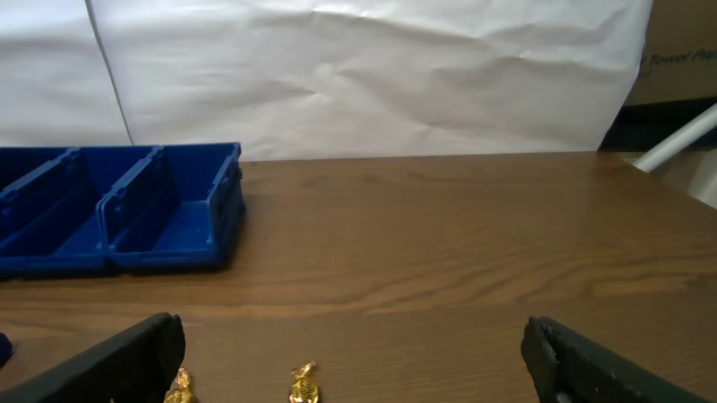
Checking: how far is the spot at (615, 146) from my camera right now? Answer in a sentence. It's about 67.4 centimeters away.
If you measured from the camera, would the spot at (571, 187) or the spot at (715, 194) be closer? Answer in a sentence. Pretty sure it's the spot at (571, 187).
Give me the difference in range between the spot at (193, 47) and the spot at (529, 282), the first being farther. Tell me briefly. 14.6 centimeters behind.
